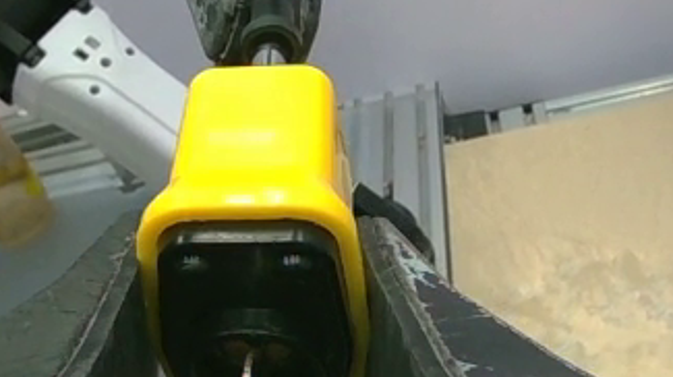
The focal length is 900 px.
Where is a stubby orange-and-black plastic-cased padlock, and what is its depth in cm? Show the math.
Pixel: (249, 251)
Edge pixels: (142, 270), (357, 237)
Size in pixels = sqrt((357 - 142)^2 + (270 - 237)^2) = 218 px
Real size: about 2.7 cm
Depth = focal length * real size / size in pixels = 900 * 2.7 / 218 = 11.1 cm
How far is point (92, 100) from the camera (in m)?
0.514
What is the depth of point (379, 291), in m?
0.109
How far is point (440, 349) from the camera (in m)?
0.087
